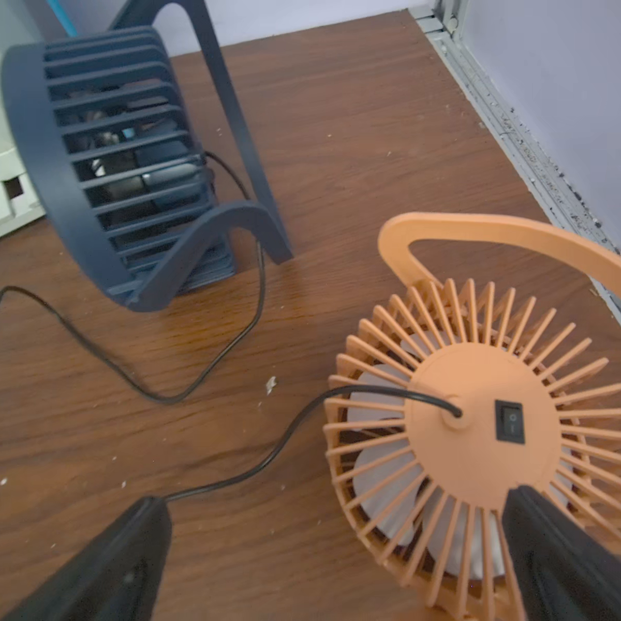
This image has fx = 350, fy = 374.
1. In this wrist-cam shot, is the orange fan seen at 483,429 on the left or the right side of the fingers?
With respect to the fingers, the orange fan seen at 483,429 is located on the right.
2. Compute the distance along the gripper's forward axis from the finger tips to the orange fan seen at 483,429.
Measured along the approach axis, the fingertips are short of the orange fan seen at 483,429 by 0.041 meters.
